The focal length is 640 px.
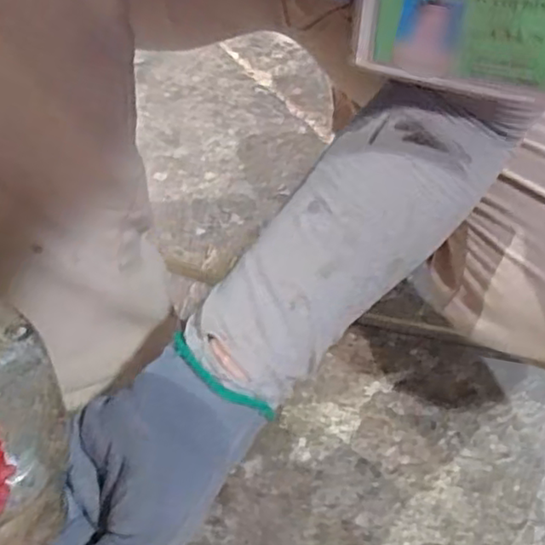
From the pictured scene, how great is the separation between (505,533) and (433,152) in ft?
0.951

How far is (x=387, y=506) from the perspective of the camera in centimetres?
45.2

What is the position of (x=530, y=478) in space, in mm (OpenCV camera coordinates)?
(192, 154, 464)

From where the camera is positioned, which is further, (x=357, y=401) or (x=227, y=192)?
(x=227, y=192)

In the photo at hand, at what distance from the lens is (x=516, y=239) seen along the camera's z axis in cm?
36.0

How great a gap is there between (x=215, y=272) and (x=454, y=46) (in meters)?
0.390

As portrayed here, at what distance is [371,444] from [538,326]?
17.4cm

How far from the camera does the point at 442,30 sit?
0.784 ft

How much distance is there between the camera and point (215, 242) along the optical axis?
62.7cm

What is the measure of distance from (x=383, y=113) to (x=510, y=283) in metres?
0.129

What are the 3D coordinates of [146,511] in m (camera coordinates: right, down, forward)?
(-0.054, 0.104, 0.285)

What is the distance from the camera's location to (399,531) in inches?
17.36

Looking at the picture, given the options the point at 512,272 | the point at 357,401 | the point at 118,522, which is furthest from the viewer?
the point at 357,401

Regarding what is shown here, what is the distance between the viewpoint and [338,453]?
48.0 cm

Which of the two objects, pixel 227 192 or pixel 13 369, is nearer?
pixel 13 369

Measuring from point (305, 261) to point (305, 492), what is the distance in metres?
0.226

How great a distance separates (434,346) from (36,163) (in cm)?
37.2

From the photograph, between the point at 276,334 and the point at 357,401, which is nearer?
the point at 276,334

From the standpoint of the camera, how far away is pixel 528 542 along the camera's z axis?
0.434 metres

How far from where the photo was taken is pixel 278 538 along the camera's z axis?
441 millimetres

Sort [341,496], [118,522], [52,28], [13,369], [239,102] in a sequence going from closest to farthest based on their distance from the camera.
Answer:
[13,369]
[52,28]
[118,522]
[341,496]
[239,102]

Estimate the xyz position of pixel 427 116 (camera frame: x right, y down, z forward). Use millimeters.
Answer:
(76, -76, 308)

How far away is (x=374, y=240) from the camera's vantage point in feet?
0.999
